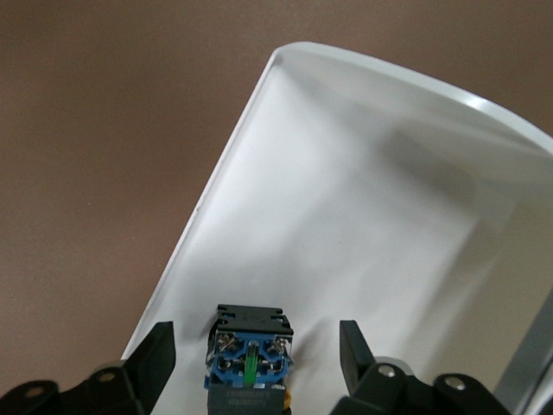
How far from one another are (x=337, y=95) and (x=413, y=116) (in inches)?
1.46

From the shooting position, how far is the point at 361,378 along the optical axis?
0.11 metres

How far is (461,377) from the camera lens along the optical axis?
10.0 cm

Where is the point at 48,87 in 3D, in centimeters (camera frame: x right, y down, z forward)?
(-22.3, -11.8, 32.1)

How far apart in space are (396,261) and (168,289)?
12.6cm

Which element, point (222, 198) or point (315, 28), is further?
point (315, 28)

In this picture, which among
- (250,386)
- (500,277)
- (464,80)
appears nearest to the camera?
(250,386)

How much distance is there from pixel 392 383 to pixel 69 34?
0.39 m

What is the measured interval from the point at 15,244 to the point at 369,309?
349mm

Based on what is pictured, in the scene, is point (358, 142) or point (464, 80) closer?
point (358, 142)

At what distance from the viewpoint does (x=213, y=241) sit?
6.10 inches

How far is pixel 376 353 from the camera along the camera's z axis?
193 mm

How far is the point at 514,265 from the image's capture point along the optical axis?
0.17 metres

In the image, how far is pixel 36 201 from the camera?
333 millimetres

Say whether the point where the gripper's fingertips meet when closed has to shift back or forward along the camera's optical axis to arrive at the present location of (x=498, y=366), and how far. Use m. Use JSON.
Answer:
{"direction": "back", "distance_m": 0.018}

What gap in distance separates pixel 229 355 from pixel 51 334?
0.31 metres

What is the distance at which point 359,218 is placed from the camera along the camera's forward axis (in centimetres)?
18.9

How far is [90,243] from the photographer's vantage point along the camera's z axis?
34.6cm

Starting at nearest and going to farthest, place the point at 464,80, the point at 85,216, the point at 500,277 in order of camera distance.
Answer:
the point at 500,277, the point at 85,216, the point at 464,80

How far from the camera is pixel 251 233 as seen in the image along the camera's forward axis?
16.3cm

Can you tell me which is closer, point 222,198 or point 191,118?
point 222,198

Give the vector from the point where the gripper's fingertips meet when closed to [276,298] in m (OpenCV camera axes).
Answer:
(0.010, -0.012, 0.013)

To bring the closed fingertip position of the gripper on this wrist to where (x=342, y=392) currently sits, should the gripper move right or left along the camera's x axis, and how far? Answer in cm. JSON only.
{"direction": "right", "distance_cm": 4.9}

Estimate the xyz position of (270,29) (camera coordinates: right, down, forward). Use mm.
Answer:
(-9, -187, 347)

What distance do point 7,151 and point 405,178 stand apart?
365 mm

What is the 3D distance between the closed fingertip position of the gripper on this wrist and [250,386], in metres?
0.03

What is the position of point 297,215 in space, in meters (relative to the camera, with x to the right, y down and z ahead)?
(0.010, 0.004, 0.174)
